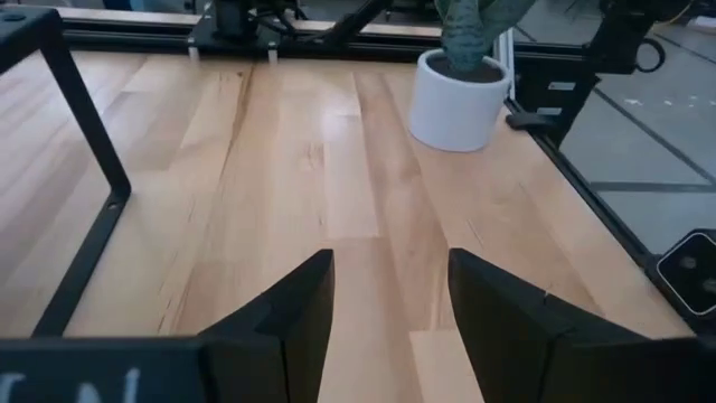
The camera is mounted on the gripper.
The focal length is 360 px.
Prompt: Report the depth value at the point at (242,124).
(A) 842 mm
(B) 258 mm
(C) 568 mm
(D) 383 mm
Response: D

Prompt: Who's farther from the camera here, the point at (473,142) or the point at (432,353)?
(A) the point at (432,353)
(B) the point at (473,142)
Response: B

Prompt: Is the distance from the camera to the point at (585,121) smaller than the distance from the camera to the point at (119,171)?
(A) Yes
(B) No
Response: B

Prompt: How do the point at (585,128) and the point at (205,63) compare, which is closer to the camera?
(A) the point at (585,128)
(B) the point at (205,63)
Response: B

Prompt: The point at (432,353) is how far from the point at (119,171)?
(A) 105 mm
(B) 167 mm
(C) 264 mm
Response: C

